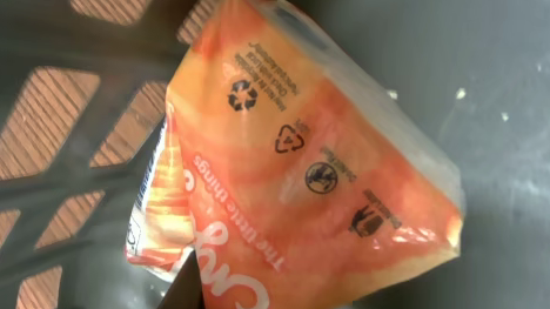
The picture puts the surface at (426,122) at a depth of 9 centimeters.
The picture puts the surface at (429,75) at a depth of 8 centimeters.
The picture puts the surface at (42,308) at a depth of 11 centimeters.
The picture puts the surface at (320,302) at a depth of 6 centimeters.
The picture puts the surface at (307,85) at a depth of 6 centimeters.
The picture puts the surface at (420,28) at a depth of 8 centimeters.
